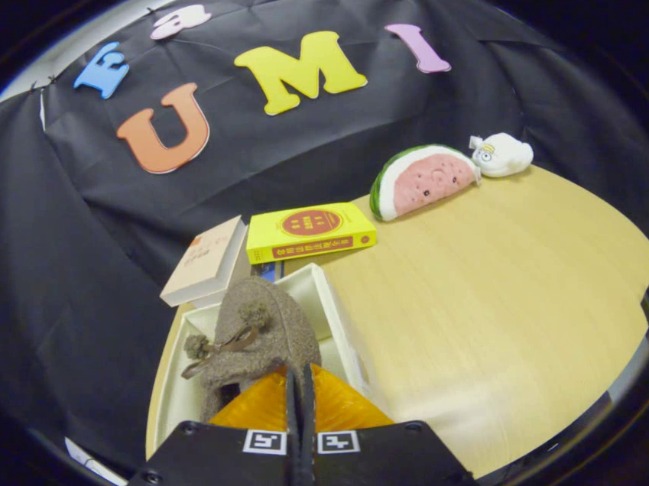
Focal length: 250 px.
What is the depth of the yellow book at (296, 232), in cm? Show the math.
Real span ≈ 27.2 cm
Edges: (246, 240), (370, 221)
Span in the image = √((370 - 246)² + (240 - 221)²) = 125 px
Distance = focal length · real span / span in the image = 250 · 27.2 / 125 = 54.4 cm
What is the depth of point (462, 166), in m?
0.483
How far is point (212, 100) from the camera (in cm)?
57.7
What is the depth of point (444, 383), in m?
0.223
